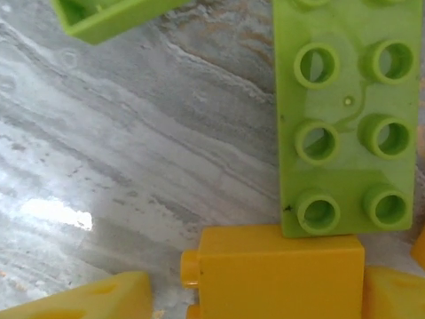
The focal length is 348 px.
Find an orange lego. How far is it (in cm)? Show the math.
Position in the image: (272, 290)
Edge pixels: (199, 295), (362, 295)
Apparent size = 362 - 199 = 163 px
Actual size ≈ 3.8 cm
Distance = focal length · actual size / apparent size = 348 · 3.8 / 163 = 8.1 cm
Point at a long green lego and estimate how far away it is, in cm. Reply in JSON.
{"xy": [348, 91], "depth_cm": 7.5}
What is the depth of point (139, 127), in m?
0.085
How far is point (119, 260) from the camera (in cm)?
9.3
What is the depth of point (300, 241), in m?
0.081
